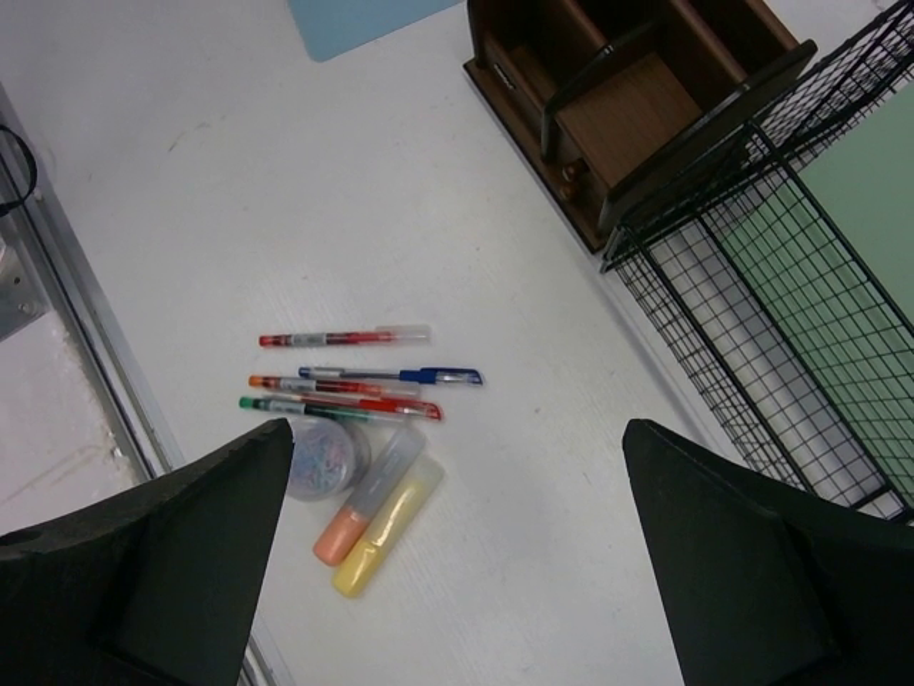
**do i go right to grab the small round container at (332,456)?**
No

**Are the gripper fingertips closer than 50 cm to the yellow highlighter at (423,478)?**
Yes

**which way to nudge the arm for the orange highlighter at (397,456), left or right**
Left

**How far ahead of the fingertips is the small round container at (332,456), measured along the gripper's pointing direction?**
12.8 cm

